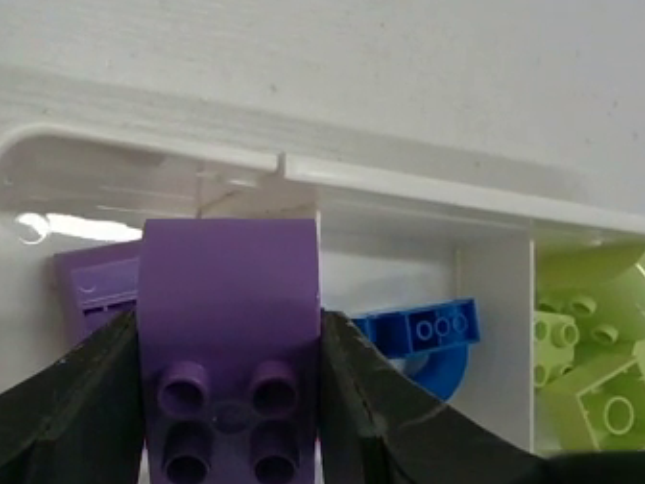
Input: does the purple brick at column 227, row 302 fall within 0.9 cm of gripper tips
Write 1 for yes and 0 for no.
Output: 0
Input: Nearer to the end effector: the green block at column 603, row 411 or the white tray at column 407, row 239?
Output: white tray
